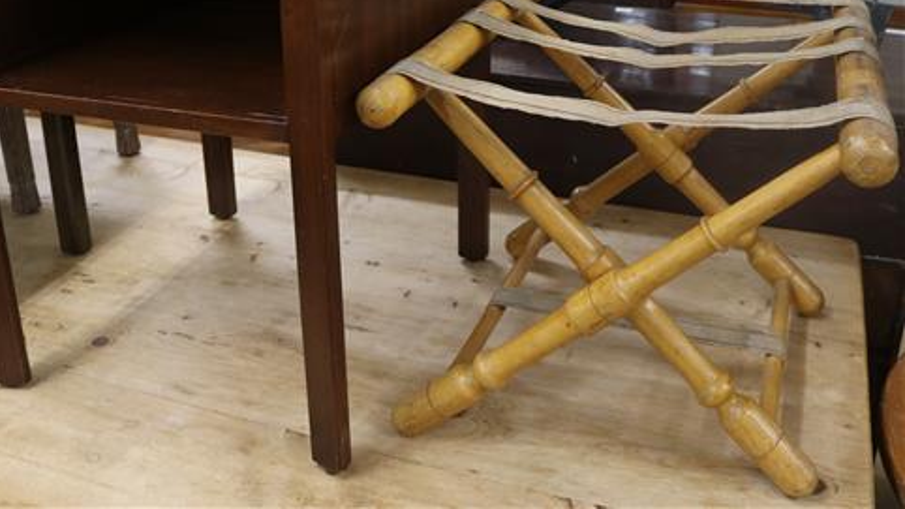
Q1. Please, the length of the beige webbing strap at (626,119)? Reply in plain English.
A1. The physical length of the beige webbing strap at (626,119) comes to roughly 1.8 ft.

